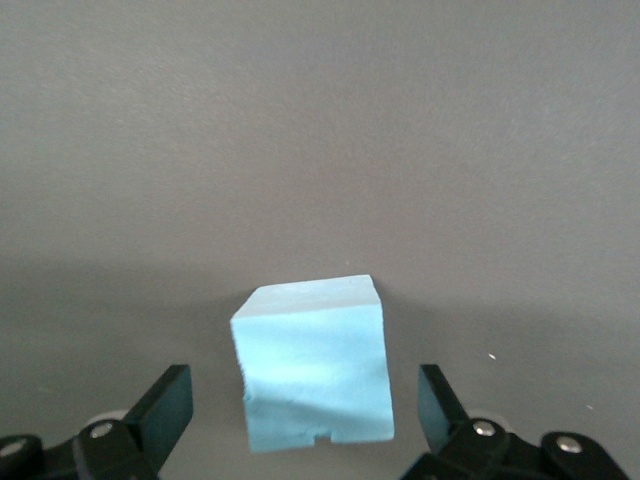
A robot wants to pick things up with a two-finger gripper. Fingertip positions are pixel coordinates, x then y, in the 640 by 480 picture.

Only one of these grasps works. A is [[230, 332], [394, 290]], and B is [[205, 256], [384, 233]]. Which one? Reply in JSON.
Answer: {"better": "A", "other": "misses"}

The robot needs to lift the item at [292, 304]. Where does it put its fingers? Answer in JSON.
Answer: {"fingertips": [[231, 360], [400, 341]]}

